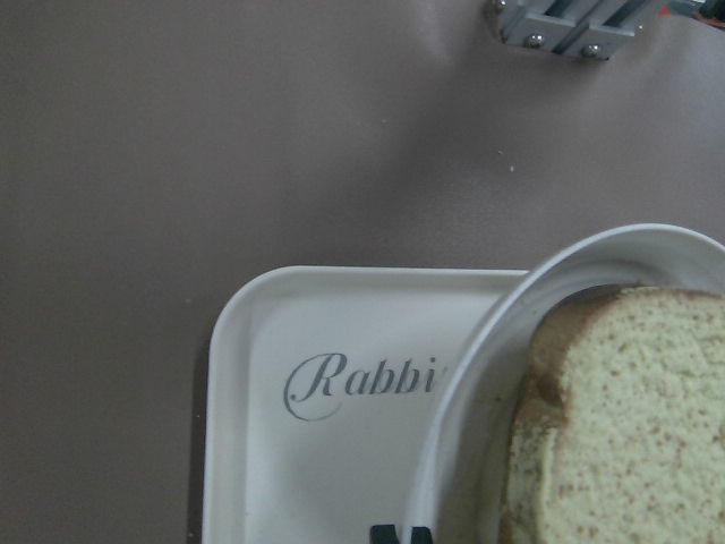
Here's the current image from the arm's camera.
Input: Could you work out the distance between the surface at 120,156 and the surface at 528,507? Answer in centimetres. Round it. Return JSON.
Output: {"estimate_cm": 20}
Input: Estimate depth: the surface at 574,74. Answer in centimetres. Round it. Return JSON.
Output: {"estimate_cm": 29}
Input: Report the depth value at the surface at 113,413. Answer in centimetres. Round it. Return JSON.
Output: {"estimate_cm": 20}
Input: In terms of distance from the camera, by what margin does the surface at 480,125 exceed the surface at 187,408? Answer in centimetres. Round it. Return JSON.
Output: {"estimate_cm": 6}
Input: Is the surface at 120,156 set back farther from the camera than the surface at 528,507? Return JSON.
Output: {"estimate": true}
